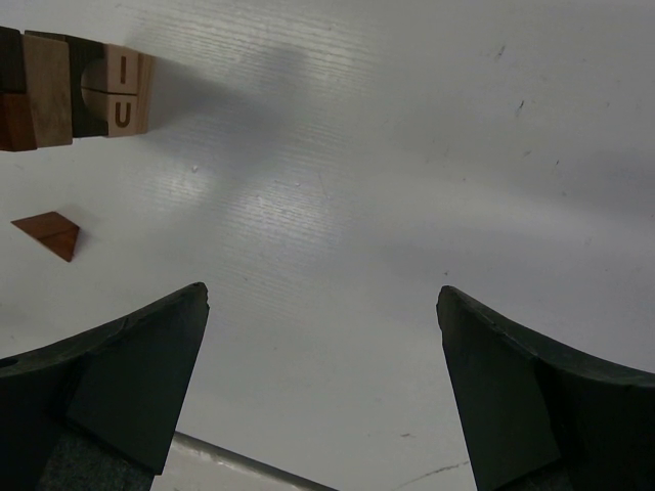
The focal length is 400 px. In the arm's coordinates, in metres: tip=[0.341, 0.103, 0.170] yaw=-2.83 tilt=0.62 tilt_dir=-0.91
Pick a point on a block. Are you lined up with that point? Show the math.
Block: at (46, 55)
Where the gripper would land, going straight down: (381, 208)
Gap right in the picture ~ -0.176 m
Gap up in the picture ~ 0.097 m
Picture right, in the arm's axes = (cos(yaw), sin(yaw)) = (cos(-2.83), sin(-2.83)) = (-0.952, -0.307)
Picture up, in the arm's axes = (-sin(yaw), cos(yaw)) = (0.307, -0.952)
Move = gap right * picture right + gap up * picture up = -0.176 * (-0.952, -0.307) + 0.097 * (0.307, -0.952) = (0.197, -0.038) m
New position = tip + move = (0.341, 0.103) + (0.197, -0.038) = (0.538, 0.065) m
Distance to move = sqrt(0.197**2 + (-0.038)**2) = 0.201 m
Lined up (within 0.02 m)? 0.201 >= 0.02, so no
